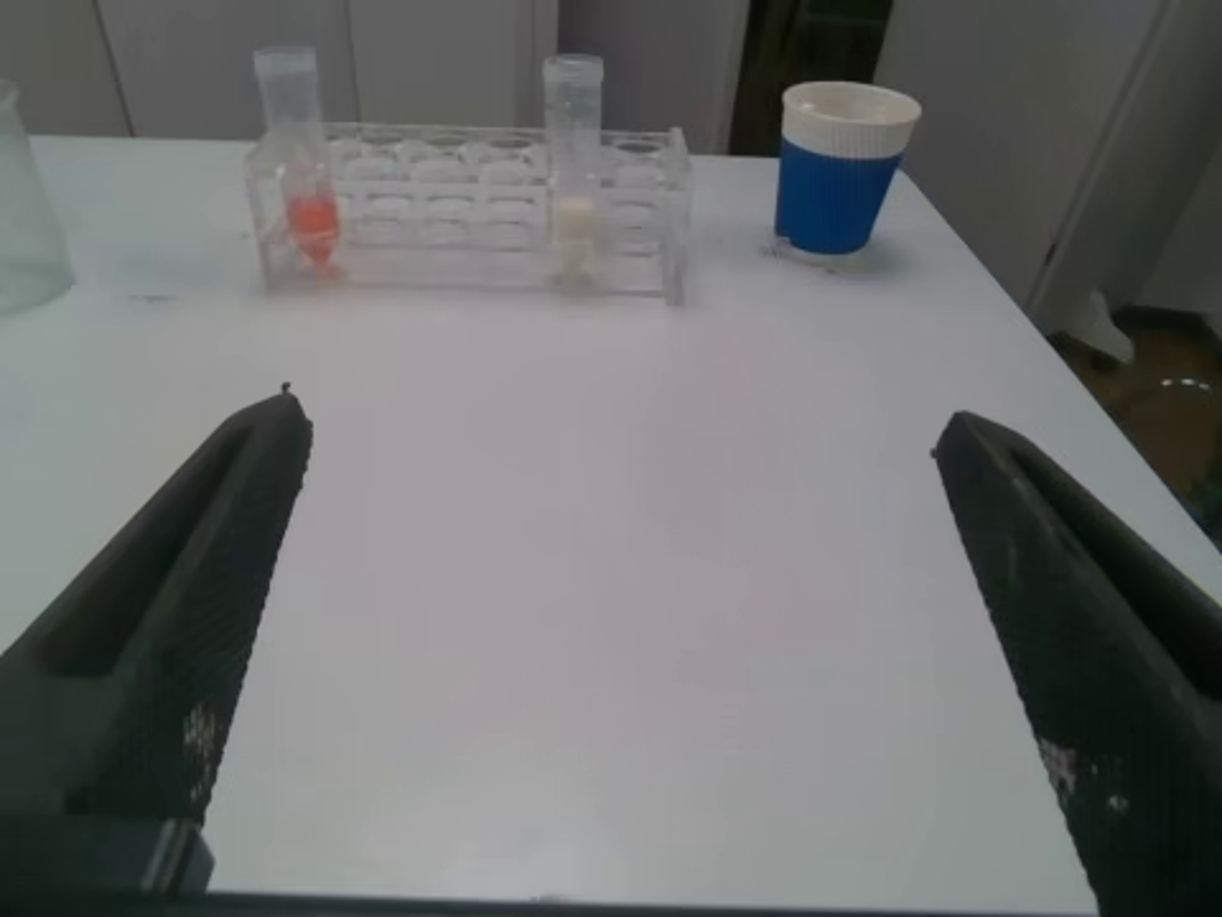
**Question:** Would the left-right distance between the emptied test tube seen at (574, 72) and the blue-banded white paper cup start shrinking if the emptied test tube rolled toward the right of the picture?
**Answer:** yes

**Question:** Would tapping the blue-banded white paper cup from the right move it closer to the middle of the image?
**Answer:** yes

